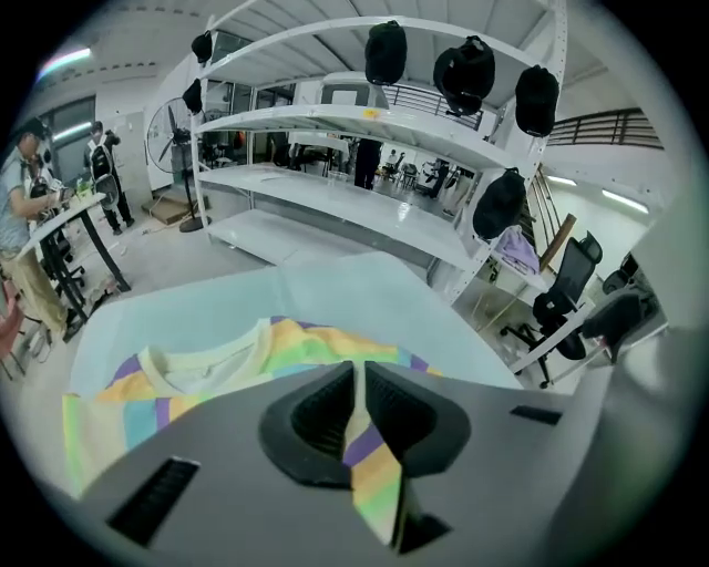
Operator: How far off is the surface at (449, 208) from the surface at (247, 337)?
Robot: About 400.6 cm, straight-line.
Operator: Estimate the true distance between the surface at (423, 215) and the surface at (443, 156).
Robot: I'd say 40.1 cm.
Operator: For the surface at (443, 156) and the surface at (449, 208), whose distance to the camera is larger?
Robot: The surface at (449, 208) is the farther one.
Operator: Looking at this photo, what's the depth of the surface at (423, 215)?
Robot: Somewhere near 96.6 cm.
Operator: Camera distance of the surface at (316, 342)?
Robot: Around 16.4 cm.
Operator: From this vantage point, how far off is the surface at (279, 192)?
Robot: The camera is 74.7 cm from the surface at (279, 192).
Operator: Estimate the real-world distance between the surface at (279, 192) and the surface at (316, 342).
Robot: Just about 85.5 cm.
